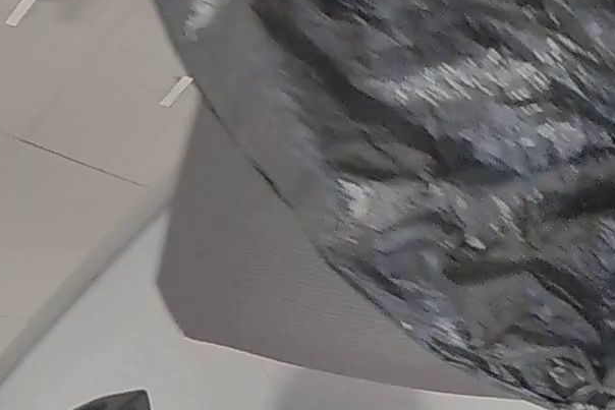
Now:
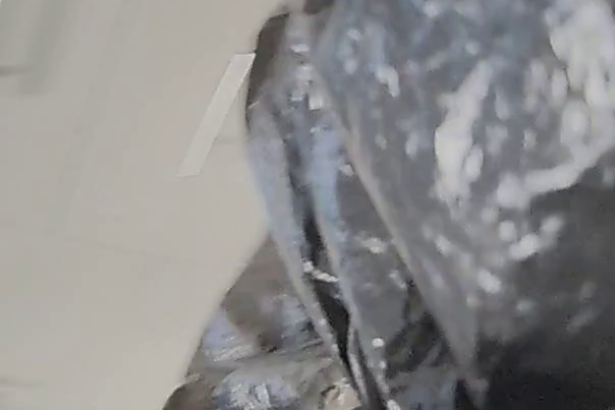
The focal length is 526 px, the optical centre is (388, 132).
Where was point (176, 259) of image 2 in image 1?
out of view
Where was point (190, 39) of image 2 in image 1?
out of view
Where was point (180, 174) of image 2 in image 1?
[2, 27]
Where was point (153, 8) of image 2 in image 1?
out of view
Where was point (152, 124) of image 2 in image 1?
out of view
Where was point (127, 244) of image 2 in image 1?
out of view
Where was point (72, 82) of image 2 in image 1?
out of view
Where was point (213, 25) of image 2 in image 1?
out of view
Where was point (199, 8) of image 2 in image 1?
out of view
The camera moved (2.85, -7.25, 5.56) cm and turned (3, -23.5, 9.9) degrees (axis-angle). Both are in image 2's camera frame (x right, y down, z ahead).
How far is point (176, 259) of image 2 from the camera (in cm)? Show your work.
Match in image 1: out of view, so can't triangulate
Depth ≈ 59.6 cm
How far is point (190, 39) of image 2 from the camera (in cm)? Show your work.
Match in image 1: out of view, so can't triangulate
Depth ≈ 45.4 cm
